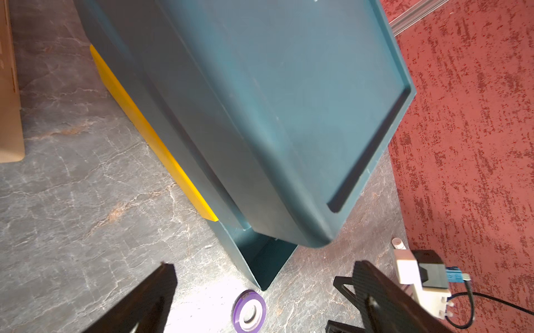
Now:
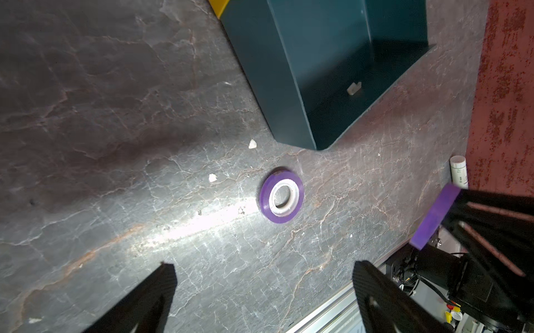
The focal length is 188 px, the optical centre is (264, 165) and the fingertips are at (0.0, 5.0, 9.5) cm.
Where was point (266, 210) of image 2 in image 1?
[237, 325]
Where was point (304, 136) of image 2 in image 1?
[253, 280]
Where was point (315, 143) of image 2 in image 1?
[258, 284]
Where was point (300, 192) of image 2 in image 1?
[263, 308]
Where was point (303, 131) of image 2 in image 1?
[251, 275]
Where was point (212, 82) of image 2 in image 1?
[198, 248]
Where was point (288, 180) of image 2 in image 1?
[254, 300]
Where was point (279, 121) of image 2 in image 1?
[239, 262]
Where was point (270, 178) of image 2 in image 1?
[240, 299]
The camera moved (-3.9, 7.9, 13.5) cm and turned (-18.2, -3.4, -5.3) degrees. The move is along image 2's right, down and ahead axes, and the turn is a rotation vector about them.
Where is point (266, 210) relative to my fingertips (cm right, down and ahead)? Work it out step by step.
Same point in image 1: (237, 325)
Lens distortion: small, but non-square pixels can throw off triangulation
Estimated depth ≈ 19.4 cm
Right of the camera ≈ 0.2 cm
Down from the camera ≈ 4.4 cm
Offset = (right, down, depth) - fingertips = (0.2, 4.4, 19.4) - (0.0, 5.0, 9.5) = (0.2, -0.6, 9.9) cm
Is that point where the fingertips would close? no
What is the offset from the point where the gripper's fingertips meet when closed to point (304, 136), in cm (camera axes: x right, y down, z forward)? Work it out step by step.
Same point in image 1: (253, 280)
Lens distortion: small, but non-square pixels can throw off triangulation
Estimated depth ≈ 14.7 cm
Right of the camera ≈ 3.1 cm
Down from the camera ≈ -2.1 cm
Offset = (right, down, depth) - fingertips = (3.1, -2.1, 14.7) - (0.0, 5.0, 9.5) = (3.1, -7.1, 5.2) cm
Is that point where the fingertips would close? no
